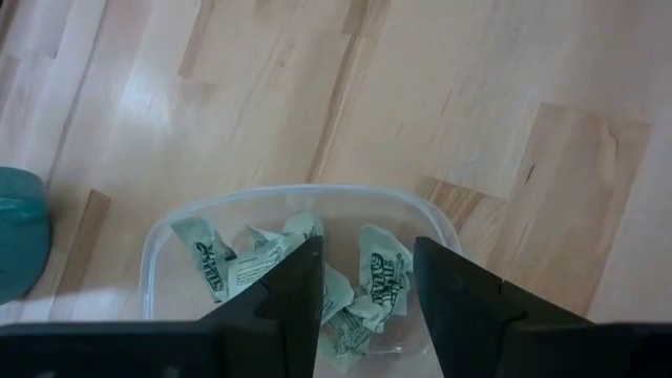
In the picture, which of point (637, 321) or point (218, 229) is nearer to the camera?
point (637, 321)

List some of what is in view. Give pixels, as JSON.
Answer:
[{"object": "clear tub", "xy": [279, 211]}]

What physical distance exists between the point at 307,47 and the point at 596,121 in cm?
15.2

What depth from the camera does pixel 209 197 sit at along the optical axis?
0.210 metres

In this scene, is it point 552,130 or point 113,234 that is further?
point 113,234

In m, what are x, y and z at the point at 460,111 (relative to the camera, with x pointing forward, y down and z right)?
(0.168, -0.040, 0.060)

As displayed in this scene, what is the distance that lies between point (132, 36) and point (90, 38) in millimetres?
44

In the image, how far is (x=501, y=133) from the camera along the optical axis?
16.1 centimetres

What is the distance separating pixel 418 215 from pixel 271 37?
0.459ft

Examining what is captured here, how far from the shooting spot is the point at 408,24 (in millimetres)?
181

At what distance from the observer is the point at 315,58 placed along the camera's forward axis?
197 millimetres

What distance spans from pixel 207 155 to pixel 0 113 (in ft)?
0.728

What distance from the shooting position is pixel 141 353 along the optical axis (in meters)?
0.035

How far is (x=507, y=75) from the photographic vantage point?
16.2 cm

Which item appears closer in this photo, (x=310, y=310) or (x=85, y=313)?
(x=310, y=310)

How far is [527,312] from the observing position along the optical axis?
0.061m

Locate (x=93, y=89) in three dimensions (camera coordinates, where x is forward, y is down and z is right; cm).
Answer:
(25.5, -7.8, -18.6)

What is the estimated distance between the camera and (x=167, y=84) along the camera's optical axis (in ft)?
0.759
